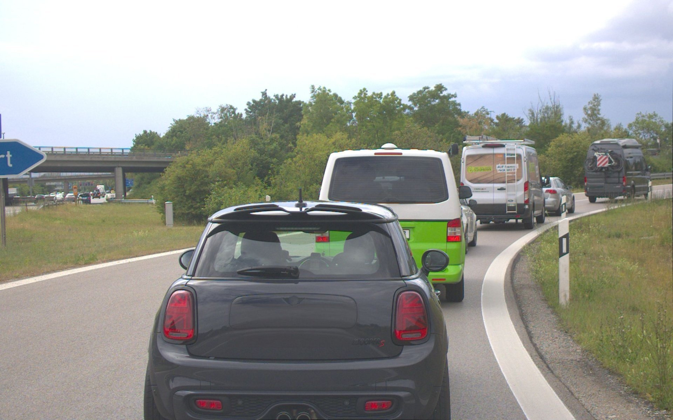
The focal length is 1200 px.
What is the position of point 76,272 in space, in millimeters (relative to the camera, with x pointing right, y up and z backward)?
(-4314, -1106, -20132)

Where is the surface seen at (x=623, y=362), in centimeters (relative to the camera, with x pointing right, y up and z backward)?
(242, -130, -1004)

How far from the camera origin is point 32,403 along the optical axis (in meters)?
8.46

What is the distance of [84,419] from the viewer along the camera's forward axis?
25.7 ft

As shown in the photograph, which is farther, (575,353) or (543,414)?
(575,353)

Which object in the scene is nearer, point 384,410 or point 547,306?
point 384,410

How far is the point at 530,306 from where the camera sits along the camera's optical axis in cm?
1545

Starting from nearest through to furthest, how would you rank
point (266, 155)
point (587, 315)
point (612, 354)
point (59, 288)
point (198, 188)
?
point (612, 354)
point (587, 315)
point (59, 288)
point (198, 188)
point (266, 155)

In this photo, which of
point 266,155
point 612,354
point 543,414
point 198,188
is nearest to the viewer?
point 543,414

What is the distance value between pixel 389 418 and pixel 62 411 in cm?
287

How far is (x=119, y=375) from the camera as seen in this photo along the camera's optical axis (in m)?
9.62

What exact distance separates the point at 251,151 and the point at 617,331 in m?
59.9

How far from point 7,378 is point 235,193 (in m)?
49.1

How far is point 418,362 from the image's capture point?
21.0ft

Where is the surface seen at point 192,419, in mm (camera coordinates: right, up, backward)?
(-753, -1128, -6373)

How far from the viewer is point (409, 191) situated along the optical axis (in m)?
16.8

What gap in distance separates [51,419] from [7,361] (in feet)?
8.38

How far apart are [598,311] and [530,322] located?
0.82 metres

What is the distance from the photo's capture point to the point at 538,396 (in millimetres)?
8741

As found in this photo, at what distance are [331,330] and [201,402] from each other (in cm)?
80

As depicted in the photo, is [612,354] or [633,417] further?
[612,354]

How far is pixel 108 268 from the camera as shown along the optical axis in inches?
820

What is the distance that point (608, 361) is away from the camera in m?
10.6
